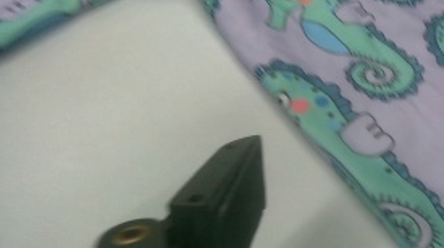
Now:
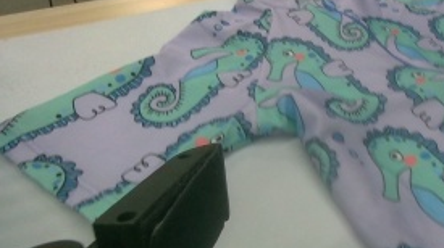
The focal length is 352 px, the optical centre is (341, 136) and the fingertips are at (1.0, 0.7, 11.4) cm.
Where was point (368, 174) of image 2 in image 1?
[255, 7]
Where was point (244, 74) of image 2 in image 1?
out of view
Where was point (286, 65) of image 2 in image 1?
out of view
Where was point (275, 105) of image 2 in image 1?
out of view
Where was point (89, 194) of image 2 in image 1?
out of view
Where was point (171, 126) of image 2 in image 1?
out of view
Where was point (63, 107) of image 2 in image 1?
out of view
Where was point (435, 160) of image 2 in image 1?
out of view
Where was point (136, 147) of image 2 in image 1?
out of view
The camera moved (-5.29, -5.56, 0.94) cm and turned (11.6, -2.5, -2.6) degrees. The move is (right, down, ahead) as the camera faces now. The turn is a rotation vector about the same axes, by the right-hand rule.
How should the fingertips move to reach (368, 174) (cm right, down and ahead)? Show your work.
Match in image 1: (255, 7)
Lens distortion: small
Corrected for the turn = (255, 7) rotated by (-11.6, 2.5, 2.6) degrees = (279, 81)
Parallax in y = 81 - 174 = -93 px
Pixels from centre = 81 - 136 = -55 px
Depth = (focal length · move down - pixels from centre · move ahead) / parallax = (352 · (-5.56) - (-55) · 0.94) / (-93) = (-1957.12 - (-51.7)) / (-93) = -1905.42 / (-93) = 20.5 cm
Right of the camera = (x - centre x) · depth / focal length = (368 - 341) · 20.5 / 352 = 1.6 cm
Down from the camera = (y - centre y) · depth / focal length = (174 - 136) · 20.5 / 352 = 2.2 cm
Offset = (right, down, depth) - fingertips = (1.6, 2.2, 20.5) - (1.0, 0.7, 11.4) = (0.6, 1.5, 9.1) cm
Is that point where the fingertips would close? no
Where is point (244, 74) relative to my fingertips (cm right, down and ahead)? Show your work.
Match in image 1: out of view, so can't triangulate
Estimated depth ≈ 26.1 cm
Right of the camera = (x - centre x) · depth / focal length = (244 - 341) · 26.1 / 352 = -7.2 cm
Down from the camera = (y - centre y) · depth / focal length = (74 - 136) · 26.1 / 352 = -4.6 cm
Offset = (right, down, depth) - fingertips = (-7.2, -4.6, 26.1) - (1.0, 0.7, 11.4) = (-8.2, -5.3, 14.7) cm
Is that point where the fingertips would close? no
